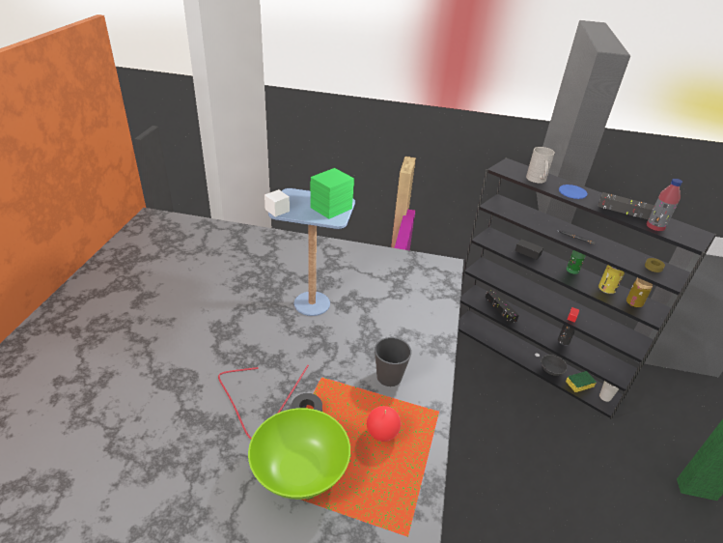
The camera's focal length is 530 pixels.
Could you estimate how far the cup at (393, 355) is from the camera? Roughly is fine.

~1.2 meters.

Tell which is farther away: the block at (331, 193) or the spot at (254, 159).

The spot at (254, 159).

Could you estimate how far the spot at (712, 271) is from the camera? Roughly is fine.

~2.2 meters.

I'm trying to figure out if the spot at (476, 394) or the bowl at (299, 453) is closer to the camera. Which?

The bowl at (299, 453).

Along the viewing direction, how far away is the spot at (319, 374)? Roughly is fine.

~1.2 meters.

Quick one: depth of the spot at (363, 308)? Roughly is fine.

~1.4 meters.

